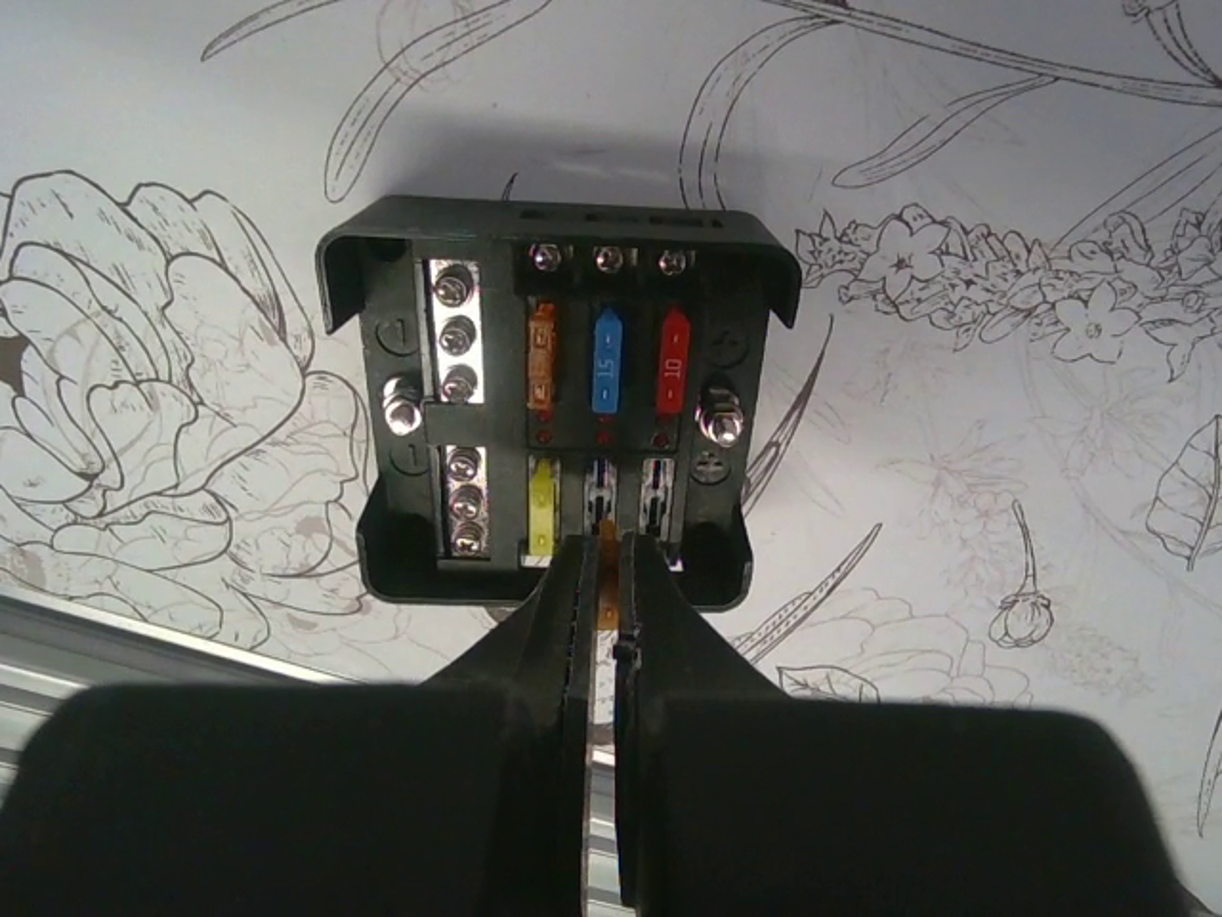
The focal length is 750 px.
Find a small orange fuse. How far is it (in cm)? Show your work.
Location: (541, 329)
Edge pixels: (541, 302), (541, 409)
Apparent size = 409 − 302 = 107 px
Actual size ≈ 2.1 cm
Depth = focal length × actual size ÷ apparent size = 750 × 2.1 ÷ 107 = 14.7 cm
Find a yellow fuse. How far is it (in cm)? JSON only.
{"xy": [541, 516], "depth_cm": 16.6}
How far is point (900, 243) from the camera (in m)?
0.167
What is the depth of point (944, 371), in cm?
18.3
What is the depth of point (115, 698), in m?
0.034
